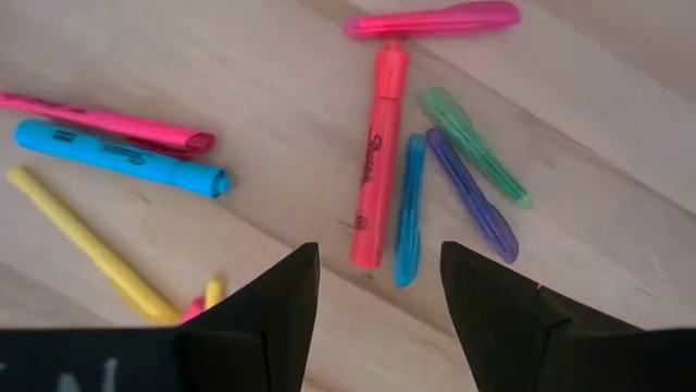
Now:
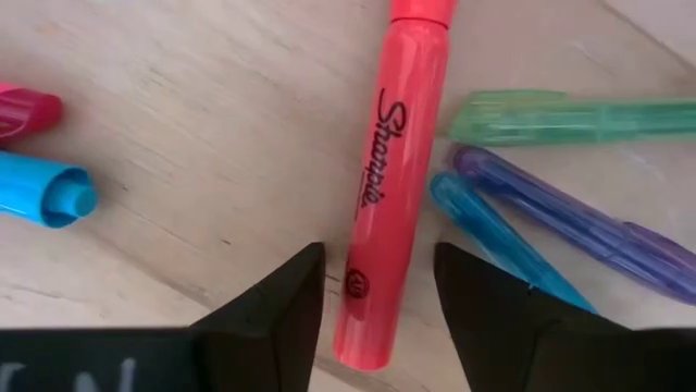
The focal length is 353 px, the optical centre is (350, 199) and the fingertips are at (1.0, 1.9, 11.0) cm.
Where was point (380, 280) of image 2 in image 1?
[373, 220]
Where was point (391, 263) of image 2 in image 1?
[378, 209]
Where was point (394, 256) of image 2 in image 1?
[379, 205]
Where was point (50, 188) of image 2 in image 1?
[214, 180]
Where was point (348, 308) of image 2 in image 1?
[358, 235]
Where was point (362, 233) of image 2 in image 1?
[363, 197]
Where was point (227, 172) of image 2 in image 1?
[293, 169]
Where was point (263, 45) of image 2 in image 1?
[313, 106]
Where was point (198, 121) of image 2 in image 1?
[280, 144]
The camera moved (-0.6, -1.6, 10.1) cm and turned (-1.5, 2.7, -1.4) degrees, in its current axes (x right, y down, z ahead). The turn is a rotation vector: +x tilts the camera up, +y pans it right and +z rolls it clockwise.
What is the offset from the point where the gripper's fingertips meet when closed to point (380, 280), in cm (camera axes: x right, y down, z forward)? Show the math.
Same point in image 1: (373, 220)
Lens distortion: small
Corrected for the turn = (373, 220) rotated by (1.5, -2.7, 1.4) degrees = (356, 211)
Parallax in y = 211 - 280 = -69 px
Pixels from centre = 211 - 199 = 12 px
Depth = (focal length * move down - pixels from centre * move ahead) / parallax = (353 * (-1.6) - 12 * 10.1) / (-69) = (-564.8 - 121.2) / (-69) = -686 / (-69) = 9.9 cm
Right of the camera = (x - centre x) * depth / focal length = (380 - 350) * 9.9 / 353 = 0.8 cm
Down from the camera = (y - centre y) * depth / focal length = (280 - 199) * 9.9 / 353 = 2.3 cm
Offset = (right, down, depth) - fingertips = (0.8, 2.3, 9.9) - (1.0, 1.9, 11.0) = (-0.2, 0.4, -1.1) cm
Would closing now pinch that exact spot? yes
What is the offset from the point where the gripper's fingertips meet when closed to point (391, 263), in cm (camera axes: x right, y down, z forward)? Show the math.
Same point in image 1: (378, 209)
Lens distortion: small
Corrected for the turn = (378, 209) rotated by (1.5, -2.7, 1.4) degrees = (361, 200)
Parallax in y = 200 - 263 = -63 px
Pixels from centre = 200 - 199 = 1 px
Depth = (focal length * move down - pixels from centre * move ahead) / parallax = (353 * (-1.6) - 1 * 10.1) / (-63) = (-564.8 - 10.1) / (-63) = -574.9 / (-63) = 9.1 cm
Right of the camera = (x - centre x) * depth / focal length = (391 - 350) * 9.1 / 353 = 1.1 cm
Down from the camera = (y - centre y) * depth / focal length = (263 - 199) * 9.1 / 353 = 1.6 cm
Offset = (right, down, depth) - fingertips = (1.1, 1.6, 9.1) - (1.0, 1.9, 11.0) = (0.1, -0.3, -1.9) cm
Would closing now pinch that exact spot? yes
